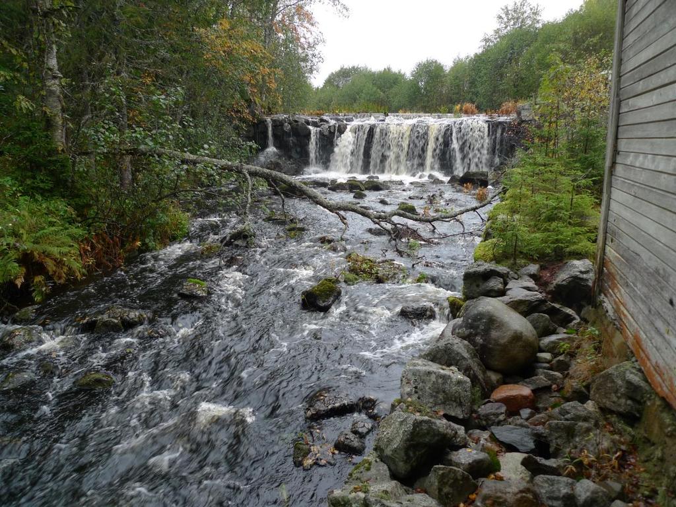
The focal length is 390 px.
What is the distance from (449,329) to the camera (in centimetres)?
645

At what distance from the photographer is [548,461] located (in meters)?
3.60

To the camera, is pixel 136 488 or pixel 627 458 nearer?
pixel 627 458

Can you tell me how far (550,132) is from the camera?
9.05 metres

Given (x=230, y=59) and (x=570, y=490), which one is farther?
(x=230, y=59)

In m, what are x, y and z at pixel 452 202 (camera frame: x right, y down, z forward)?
(5.27, -2.32, 18.02)

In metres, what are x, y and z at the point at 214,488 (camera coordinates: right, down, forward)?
(-1.43, 2.71, 4.52)

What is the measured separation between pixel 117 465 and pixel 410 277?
735 centimetres

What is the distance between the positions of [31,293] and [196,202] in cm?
946

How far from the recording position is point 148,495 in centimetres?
445

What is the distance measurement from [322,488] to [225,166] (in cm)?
774

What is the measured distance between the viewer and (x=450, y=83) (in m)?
48.3

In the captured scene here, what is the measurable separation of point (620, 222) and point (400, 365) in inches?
149

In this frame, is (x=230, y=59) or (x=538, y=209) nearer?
(x=538, y=209)

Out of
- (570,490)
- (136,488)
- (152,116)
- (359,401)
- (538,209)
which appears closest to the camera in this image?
(570,490)

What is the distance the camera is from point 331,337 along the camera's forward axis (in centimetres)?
767

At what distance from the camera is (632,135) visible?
181 inches

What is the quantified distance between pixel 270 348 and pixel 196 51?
926cm

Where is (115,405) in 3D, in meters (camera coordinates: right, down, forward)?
(-3.30, 2.26, 5.81)

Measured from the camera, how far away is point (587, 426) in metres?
3.75

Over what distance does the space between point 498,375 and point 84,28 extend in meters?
11.8

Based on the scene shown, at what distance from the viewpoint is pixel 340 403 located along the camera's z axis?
561cm

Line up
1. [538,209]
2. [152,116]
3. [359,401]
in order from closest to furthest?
[359,401] < [538,209] < [152,116]
